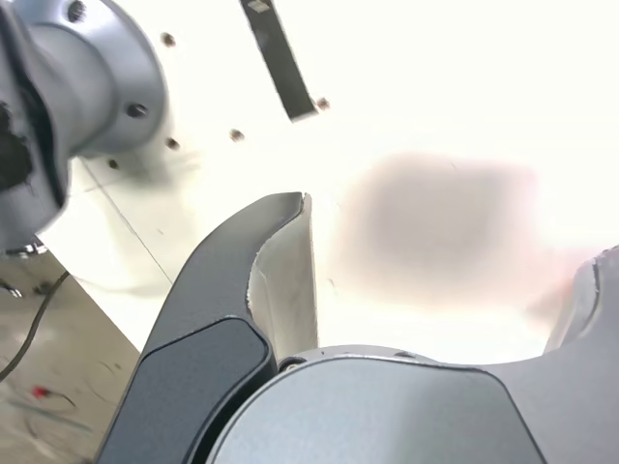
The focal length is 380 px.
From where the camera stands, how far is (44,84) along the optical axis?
18.6 centimetres

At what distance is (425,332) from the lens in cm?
34.1

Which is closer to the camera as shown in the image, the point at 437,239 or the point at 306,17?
the point at 306,17

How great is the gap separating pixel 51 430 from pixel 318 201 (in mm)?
3585

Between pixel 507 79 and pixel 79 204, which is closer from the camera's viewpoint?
pixel 507 79

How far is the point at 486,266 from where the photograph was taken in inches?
11.40

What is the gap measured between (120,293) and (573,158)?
16.05 inches

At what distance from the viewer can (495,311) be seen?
1.027 feet

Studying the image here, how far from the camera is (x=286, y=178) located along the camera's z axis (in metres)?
0.277

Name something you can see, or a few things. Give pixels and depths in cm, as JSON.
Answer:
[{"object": "tape strip", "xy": [281, 63], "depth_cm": 23.1}]

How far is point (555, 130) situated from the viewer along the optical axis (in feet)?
0.737

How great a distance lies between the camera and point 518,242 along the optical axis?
0.272m

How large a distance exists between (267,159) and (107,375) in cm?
247.2

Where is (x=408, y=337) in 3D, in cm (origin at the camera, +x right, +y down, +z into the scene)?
(9.5, 9.8, 35.0)

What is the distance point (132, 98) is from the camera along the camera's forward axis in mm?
244

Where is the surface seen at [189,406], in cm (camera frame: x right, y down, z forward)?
(-1.9, 2.8, 6.1)

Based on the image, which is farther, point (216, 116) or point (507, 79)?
point (216, 116)
